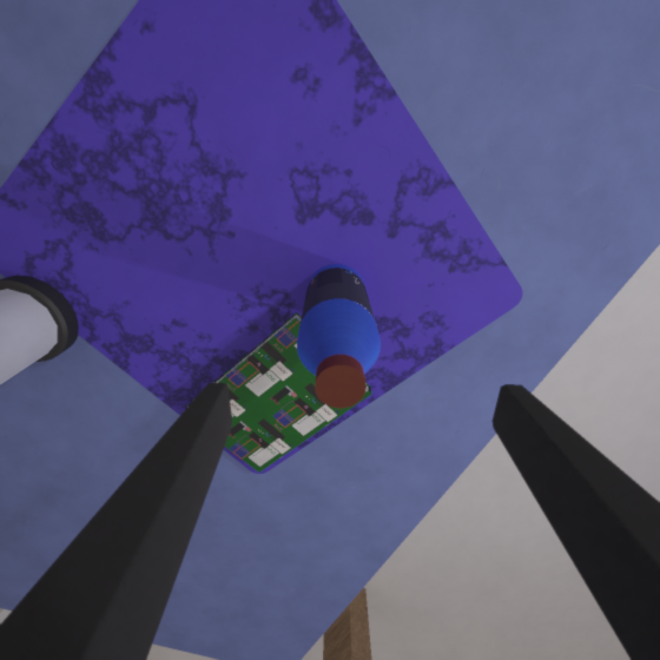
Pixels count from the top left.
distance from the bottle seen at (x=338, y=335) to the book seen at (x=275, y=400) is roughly 20.1 cm
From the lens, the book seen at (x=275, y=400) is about 39.9 cm away.
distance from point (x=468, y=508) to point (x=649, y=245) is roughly 137.4 cm
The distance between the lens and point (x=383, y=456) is 45.6 cm.
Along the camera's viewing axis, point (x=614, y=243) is 34.2 cm out.
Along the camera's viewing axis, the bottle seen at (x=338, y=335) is 22.5 cm out.
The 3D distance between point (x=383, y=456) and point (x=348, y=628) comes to 150.3 cm.
